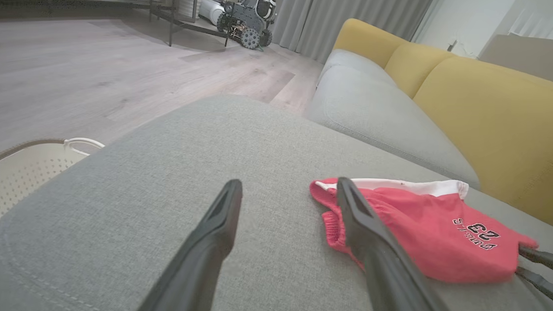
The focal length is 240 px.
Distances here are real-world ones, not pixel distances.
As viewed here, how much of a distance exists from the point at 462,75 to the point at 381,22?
2.579 m

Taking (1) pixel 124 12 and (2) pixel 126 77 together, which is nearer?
(2) pixel 126 77

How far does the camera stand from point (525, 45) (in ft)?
3.963

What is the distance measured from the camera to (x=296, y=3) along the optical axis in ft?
11.024

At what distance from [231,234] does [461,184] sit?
1.524 feet

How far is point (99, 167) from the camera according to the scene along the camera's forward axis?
0.271 metres

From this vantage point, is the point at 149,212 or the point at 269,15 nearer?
the point at 149,212

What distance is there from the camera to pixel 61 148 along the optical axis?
1.820 feet

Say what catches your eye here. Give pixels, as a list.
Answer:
- garment (415, 223)
- basket (12, 174)

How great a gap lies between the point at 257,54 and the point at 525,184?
250.1 centimetres

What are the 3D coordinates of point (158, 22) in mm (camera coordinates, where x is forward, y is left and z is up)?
(2364, 1122, 1274)

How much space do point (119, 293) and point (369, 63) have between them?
8.464ft

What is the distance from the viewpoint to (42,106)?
0.873 metres

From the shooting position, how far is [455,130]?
0.992 meters

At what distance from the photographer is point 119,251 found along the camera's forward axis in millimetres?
200

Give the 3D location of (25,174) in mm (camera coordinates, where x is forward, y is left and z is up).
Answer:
(521, 546, -41)

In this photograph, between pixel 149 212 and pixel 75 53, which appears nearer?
pixel 149 212

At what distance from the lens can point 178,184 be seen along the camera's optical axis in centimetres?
26.5
